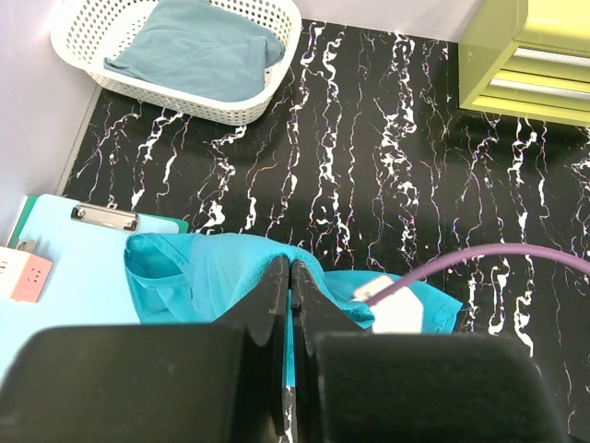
Input: Depth of pixel (520, 154) from the viewer?
Output: 60.5 cm
Input: Estimate the real-world distance between pixel (63, 176) and pixel (548, 287).
Output: 76.2 cm
Input: How far from pixel (562, 201) is pixel (345, 123)?
Output: 37.8 cm
Input: Find the depth of pixel (46, 48).
Output: 52.3 cm
Input: Depth reading at pixel (63, 176)?
Output: 55.4 cm
